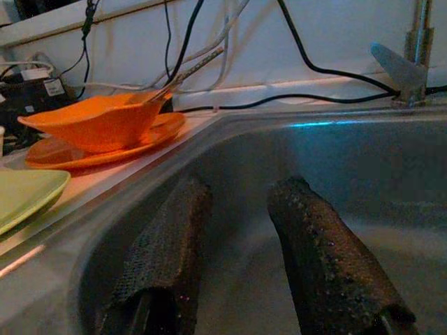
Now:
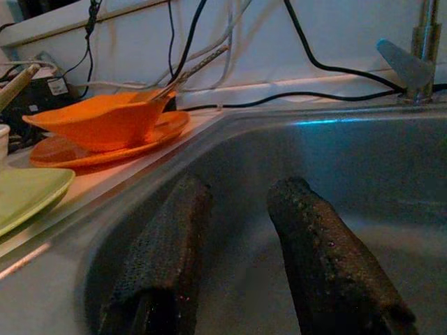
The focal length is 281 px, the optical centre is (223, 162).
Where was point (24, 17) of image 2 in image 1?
[20, 18]
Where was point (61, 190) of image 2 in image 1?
[57, 192]
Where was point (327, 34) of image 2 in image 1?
[322, 37]
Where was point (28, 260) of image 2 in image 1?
[23, 261]
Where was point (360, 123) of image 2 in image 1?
[355, 125]
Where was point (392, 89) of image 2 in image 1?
[386, 92]
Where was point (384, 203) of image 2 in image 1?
[379, 204]
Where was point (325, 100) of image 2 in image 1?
[320, 102]
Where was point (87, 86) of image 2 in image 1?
[84, 87]
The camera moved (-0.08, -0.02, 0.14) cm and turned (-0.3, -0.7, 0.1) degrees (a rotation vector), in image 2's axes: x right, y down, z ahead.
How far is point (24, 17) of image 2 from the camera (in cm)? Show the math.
Match in image 1: (20, 18)
Lens distortion: small
Corrected for the turn = (20, 18) rotated by (0.3, 0.7, -0.1) degrees = (24, 18)
Disparity in y = 18 - 17 = 1 px, too small to triangulate
Estimated depth: about 67.2 cm
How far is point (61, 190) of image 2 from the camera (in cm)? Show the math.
Match in image 1: (57, 192)
Lens distortion: small
Corrected for the turn = (57, 192) rotated by (0.3, 0.7, -0.1) degrees = (62, 191)
Disparity in x = 62 - 61 = 1 px, too small to triangulate
Estimated depth: about 22.5 cm
